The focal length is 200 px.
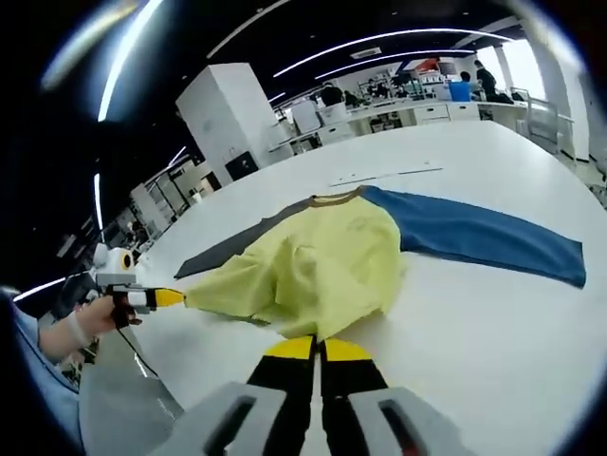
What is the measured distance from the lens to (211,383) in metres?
0.183

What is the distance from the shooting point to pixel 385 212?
30.5cm

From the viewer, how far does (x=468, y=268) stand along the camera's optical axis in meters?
0.173

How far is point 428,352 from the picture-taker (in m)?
0.134

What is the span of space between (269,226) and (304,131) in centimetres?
220.7

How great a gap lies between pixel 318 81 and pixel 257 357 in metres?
6.956

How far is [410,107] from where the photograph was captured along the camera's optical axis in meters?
1.621

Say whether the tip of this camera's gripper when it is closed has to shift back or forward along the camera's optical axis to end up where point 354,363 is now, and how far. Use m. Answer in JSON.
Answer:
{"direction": "back", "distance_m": 0.050}

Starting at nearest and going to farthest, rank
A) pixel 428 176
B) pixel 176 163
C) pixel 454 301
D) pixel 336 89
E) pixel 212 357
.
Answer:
pixel 454 301, pixel 212 357, pixel 428 176, pixel 336 89, pixel 176 163

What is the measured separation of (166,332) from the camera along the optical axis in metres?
0.297

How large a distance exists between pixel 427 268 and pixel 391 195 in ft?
0.604

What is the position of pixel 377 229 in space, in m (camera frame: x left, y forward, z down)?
(-0.091, 0.278, -0.020)

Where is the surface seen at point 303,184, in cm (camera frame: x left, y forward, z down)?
(3.5, 60.4, -18.3)

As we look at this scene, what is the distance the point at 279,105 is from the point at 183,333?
611.6 cm

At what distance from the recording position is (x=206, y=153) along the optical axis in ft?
8.602

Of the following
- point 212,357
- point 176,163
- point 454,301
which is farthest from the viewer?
point 176,163

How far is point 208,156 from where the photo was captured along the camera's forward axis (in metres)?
2.645

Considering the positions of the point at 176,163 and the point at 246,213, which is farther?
the point at 176,163

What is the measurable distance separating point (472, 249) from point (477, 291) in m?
0.059

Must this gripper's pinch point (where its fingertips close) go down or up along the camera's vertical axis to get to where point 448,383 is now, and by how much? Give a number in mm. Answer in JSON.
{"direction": "down", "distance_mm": 56}

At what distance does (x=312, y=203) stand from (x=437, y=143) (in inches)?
17.23

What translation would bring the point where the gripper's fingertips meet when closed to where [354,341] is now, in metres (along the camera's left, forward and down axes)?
(-0.027, 0.046, 0.038)

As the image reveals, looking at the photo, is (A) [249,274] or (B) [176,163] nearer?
(A) [249,274]

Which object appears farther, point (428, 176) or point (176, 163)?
point (176, 163)

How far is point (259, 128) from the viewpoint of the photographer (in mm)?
2519

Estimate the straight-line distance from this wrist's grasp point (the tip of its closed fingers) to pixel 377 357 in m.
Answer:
0.069

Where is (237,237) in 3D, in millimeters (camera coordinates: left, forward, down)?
(197, 490, -15)
